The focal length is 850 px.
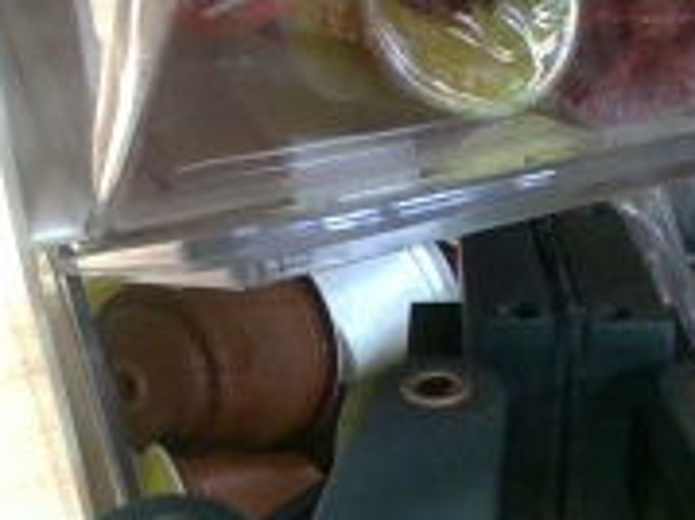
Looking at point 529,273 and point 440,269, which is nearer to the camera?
point 529,273

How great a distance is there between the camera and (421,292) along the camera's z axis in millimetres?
188

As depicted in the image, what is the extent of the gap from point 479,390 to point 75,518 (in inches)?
7.32

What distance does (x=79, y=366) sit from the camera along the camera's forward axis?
0.142 m

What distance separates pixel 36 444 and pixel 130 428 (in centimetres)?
9.5

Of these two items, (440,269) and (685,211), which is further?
(685,211)

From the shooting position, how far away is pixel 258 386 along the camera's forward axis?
0.567ft

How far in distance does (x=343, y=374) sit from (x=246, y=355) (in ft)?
0.078

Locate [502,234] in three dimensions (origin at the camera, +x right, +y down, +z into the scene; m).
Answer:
(0.020, -0.003, 0.108)

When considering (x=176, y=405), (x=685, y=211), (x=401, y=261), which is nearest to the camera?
(x=176, y=405)

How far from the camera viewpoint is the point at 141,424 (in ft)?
0.538

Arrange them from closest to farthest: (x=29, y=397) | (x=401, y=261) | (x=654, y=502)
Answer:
(x=654, y=502)
(x=401, y=261)
(x=29, y=397)

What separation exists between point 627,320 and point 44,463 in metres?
0.198

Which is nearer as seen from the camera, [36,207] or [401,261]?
[36,207]

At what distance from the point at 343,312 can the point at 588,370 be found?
0.102m

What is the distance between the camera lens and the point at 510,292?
0.092 m

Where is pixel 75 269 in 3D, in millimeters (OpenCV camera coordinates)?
(-40, 2, 133)

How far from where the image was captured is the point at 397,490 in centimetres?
6.5

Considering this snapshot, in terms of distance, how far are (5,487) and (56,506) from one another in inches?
0.56

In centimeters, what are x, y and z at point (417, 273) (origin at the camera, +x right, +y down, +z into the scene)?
(1.6, 0.3, 18.8)

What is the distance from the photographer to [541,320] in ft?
0.282

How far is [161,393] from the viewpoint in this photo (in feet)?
0.542

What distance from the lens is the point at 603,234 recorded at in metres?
0.108
